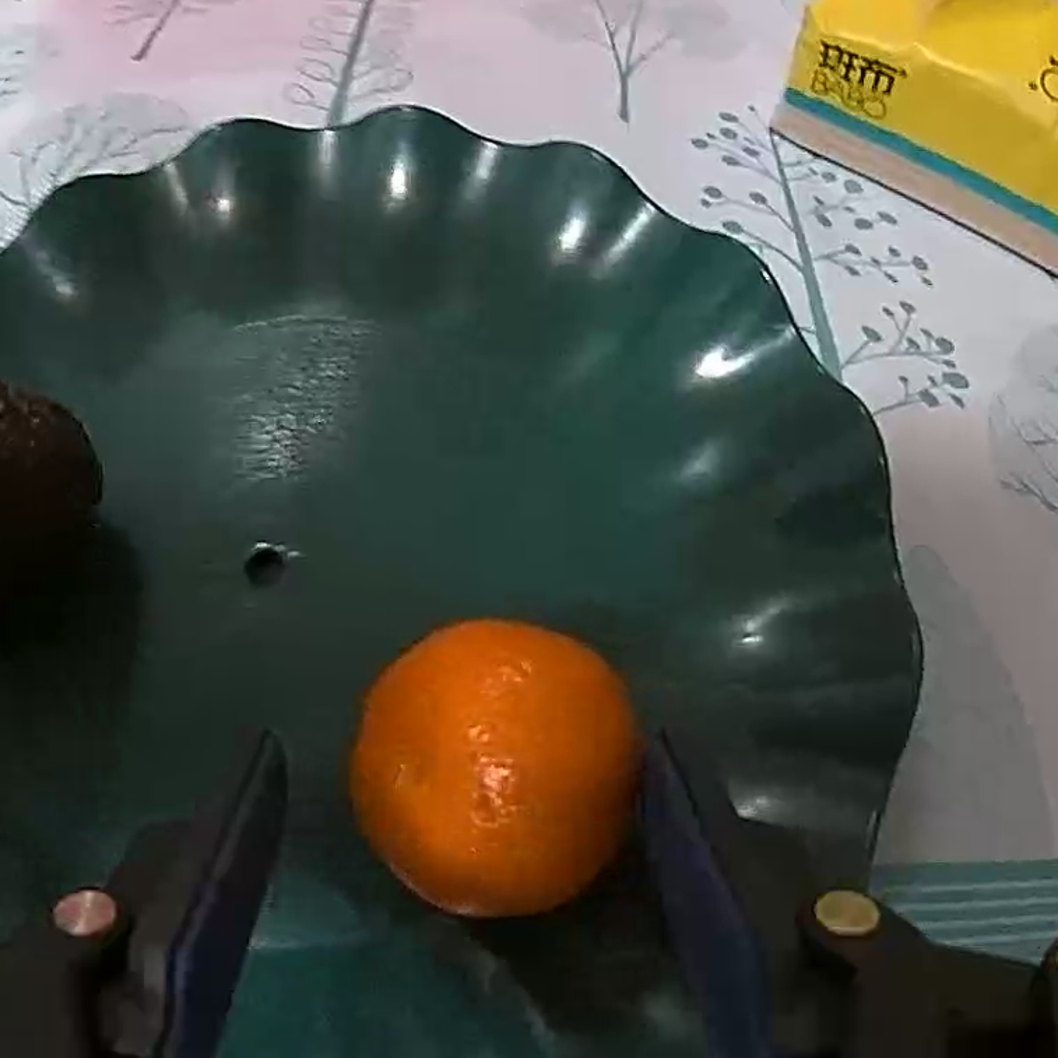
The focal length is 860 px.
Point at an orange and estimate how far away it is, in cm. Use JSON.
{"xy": [494, 763], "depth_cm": 10.9}
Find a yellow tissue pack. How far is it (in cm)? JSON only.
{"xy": [959, 70], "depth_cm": 17.7}
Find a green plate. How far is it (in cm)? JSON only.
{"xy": [439, 366], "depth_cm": 18.8}
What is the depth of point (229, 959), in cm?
8.2
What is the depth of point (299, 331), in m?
0.20
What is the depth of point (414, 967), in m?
0.13
